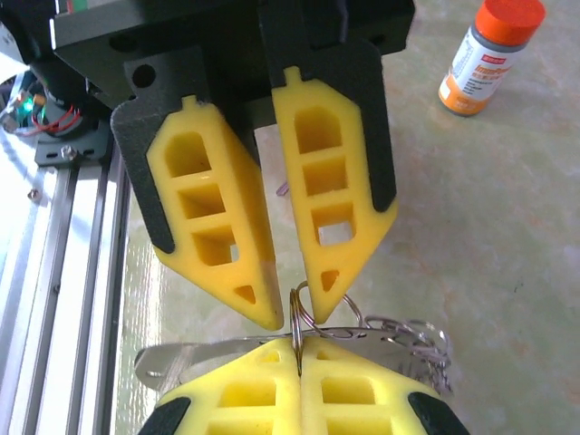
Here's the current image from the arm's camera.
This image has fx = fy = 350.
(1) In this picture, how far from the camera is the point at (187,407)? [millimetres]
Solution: The camera is 61 millimetres from the point at (187,407).
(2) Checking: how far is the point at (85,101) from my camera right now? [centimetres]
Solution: That's 35.8 centimetres.
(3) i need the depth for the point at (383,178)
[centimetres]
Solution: Depth: 8.7 centimetres.
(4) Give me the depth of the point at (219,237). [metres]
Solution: About 0.099 metres.
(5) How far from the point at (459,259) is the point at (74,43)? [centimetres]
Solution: Roughly 31.3 centimetres in a straight line.
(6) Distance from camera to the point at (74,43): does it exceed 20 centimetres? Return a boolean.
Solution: false
